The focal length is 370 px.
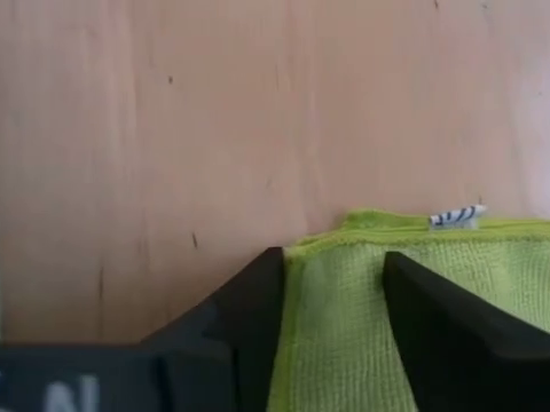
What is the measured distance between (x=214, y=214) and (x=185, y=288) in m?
0.021

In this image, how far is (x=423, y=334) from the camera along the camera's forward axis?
7.7cm

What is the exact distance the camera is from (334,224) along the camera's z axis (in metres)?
0.114

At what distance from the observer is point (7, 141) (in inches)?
3.65

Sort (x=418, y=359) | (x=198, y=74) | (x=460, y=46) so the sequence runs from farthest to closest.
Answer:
(x=460, y=46) → (x=198, y=74) → (x=418, y=359)

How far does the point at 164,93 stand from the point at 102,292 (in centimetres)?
5.5

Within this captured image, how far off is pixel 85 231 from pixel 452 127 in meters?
0.124

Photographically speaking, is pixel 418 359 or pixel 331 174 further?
pixel 331 174

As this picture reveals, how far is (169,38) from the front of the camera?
0.107m

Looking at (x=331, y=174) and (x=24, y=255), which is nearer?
(x=24, y=255)

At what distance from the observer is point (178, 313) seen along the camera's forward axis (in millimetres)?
99

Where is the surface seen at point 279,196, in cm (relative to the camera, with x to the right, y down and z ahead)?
(0.1, -0.3, 11.1)

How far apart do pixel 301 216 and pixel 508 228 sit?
73 millimetres

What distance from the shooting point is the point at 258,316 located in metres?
0.077

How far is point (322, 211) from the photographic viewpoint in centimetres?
11.4

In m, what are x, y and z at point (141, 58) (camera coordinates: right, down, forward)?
(-0.036, -0.040, 0.104)

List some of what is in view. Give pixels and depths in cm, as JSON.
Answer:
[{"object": "lime green towel", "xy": [496, 270], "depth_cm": 11.6}]

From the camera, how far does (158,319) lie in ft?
0.319
